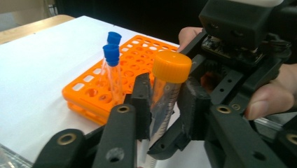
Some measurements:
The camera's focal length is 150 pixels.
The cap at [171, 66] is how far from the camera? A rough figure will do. In camera coordinates, the cap at [171, 66] has a depth of 8 cm.
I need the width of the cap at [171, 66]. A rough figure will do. The breadth of the cap at [171, 66] is about 2 cm.
